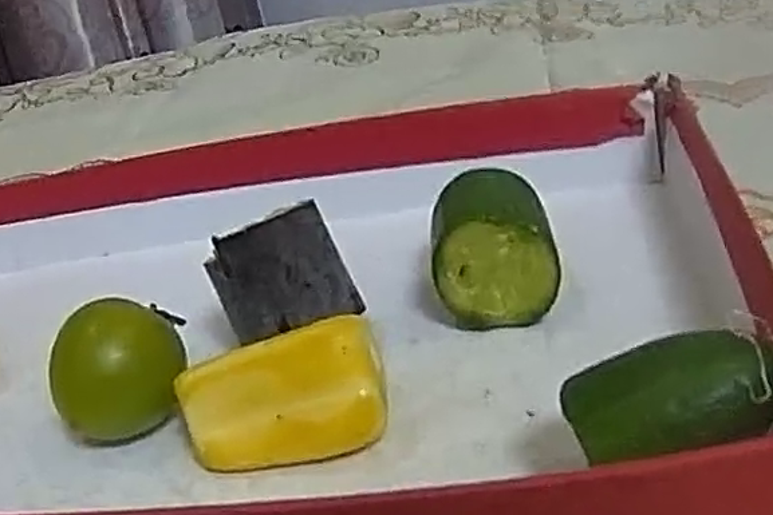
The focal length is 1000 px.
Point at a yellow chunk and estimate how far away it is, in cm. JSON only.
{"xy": [303, 396], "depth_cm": 22.5}
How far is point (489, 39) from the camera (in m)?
0.51
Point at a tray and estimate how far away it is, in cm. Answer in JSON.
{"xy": [474, 504], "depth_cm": 16.4}
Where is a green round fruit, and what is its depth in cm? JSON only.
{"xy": [117, 355], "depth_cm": 24.4}
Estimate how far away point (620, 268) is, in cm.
27.2
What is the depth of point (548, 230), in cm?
25.1
